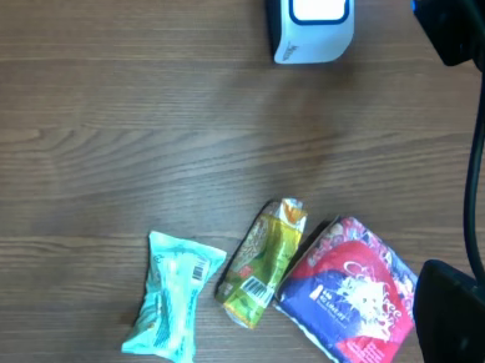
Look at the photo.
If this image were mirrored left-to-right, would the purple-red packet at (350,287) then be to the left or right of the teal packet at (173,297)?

Left

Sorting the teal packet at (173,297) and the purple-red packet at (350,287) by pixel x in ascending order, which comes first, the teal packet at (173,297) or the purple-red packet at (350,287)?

The teal packet

